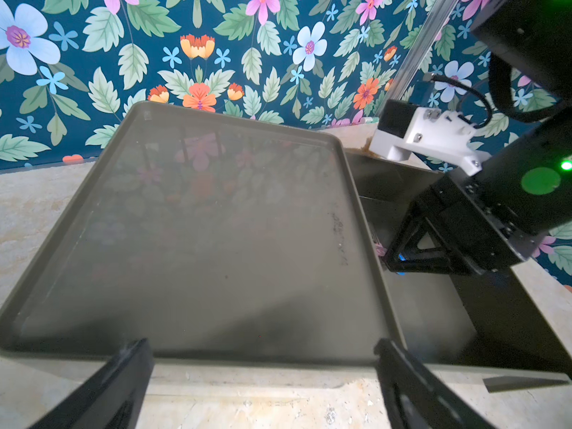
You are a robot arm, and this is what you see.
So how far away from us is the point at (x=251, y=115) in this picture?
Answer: Close to 58.5 centimetres.
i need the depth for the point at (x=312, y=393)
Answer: 30.0 centimetres or so.
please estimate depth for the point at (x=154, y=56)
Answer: Its depth is about 40.5 centimetres.
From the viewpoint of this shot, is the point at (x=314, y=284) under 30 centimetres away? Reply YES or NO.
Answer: YES.
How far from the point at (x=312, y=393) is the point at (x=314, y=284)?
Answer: Somewhere around 22.4 centimetres.
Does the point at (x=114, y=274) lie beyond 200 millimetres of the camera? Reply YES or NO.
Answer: NO.
